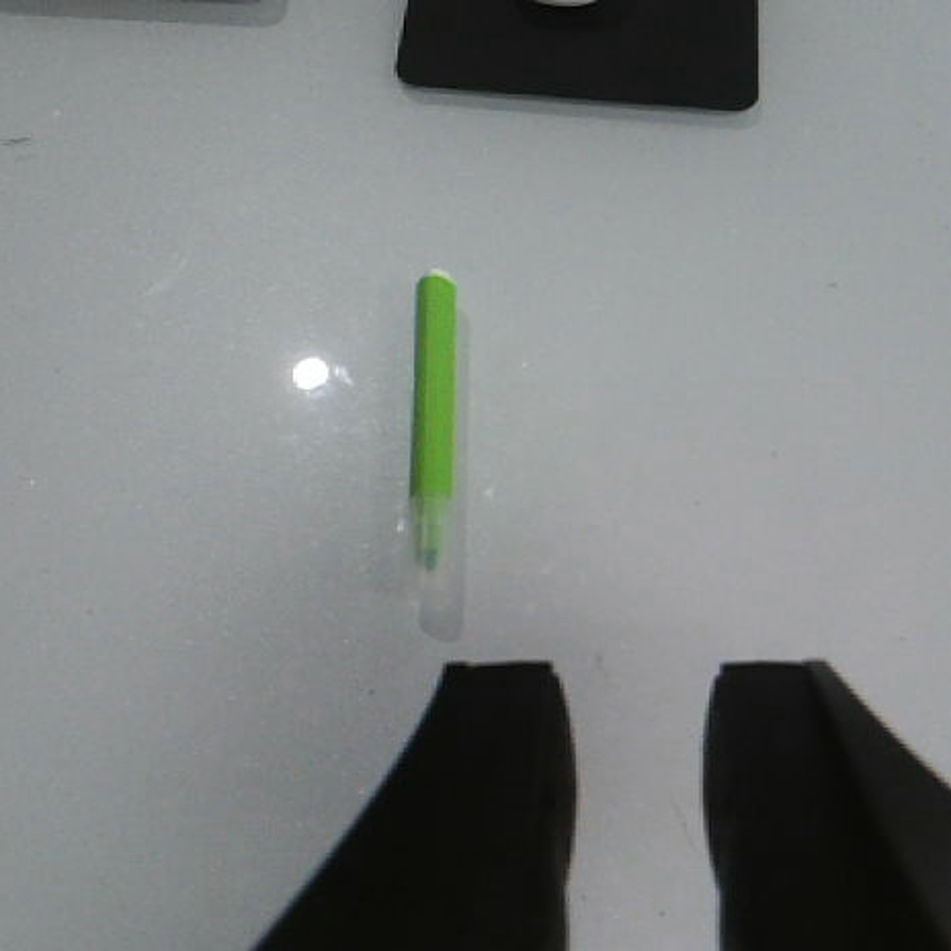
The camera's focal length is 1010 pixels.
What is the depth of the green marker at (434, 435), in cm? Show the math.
Real span ≈ 11.9 cm
Edges: (431, 570), (438, 271)
Span in the image = sqrt((438 - 431)^2 + (570 - 271)^2) = 299 px
Distance = focal length * real span / span in the image = 1010 * 11.9 / 299 = 40.2 cm
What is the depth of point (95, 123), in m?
0.437
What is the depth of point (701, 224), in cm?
43.3
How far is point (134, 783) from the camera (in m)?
0.329
